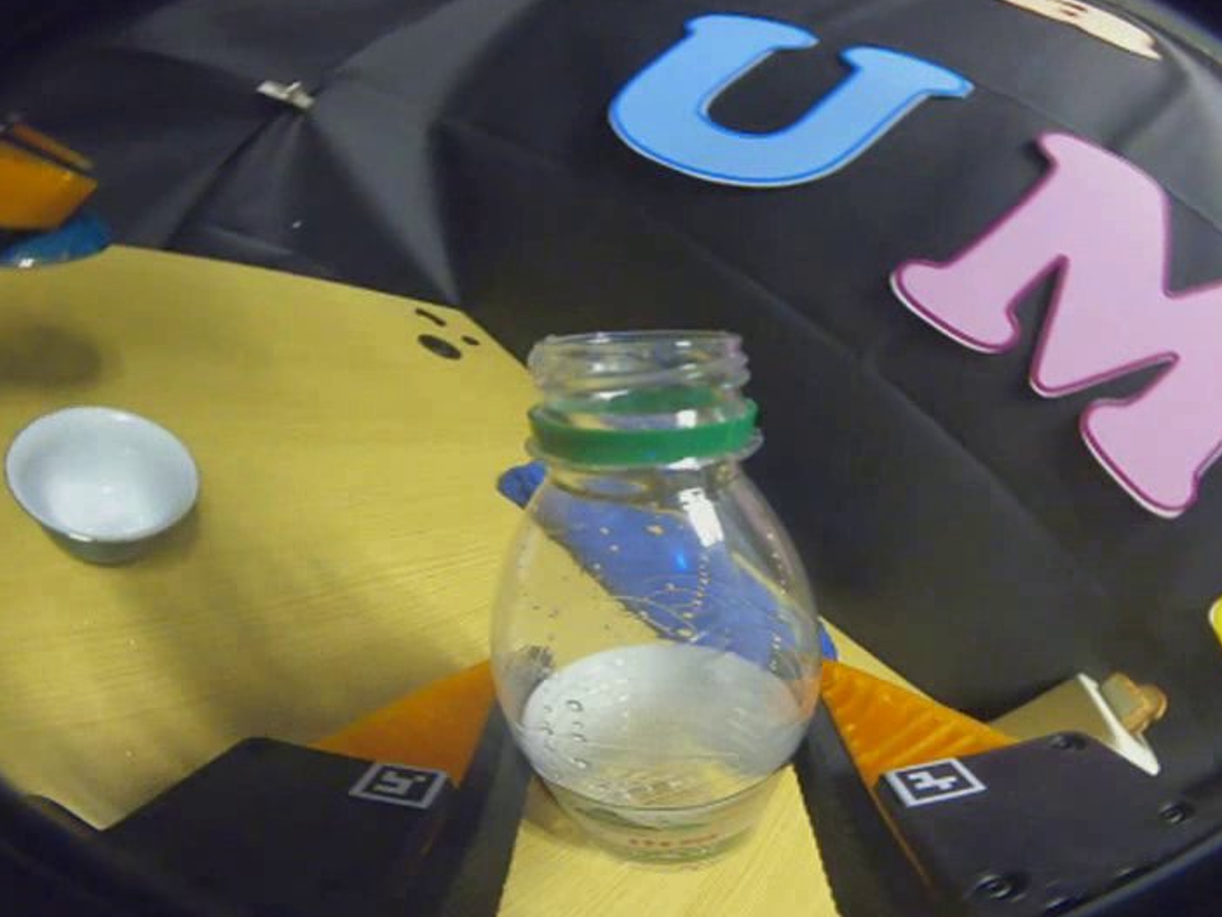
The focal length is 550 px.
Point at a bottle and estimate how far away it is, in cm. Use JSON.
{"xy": [659, 658], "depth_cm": 9.0}
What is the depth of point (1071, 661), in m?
0.404
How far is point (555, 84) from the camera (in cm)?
41.5
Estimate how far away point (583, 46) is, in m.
0.386
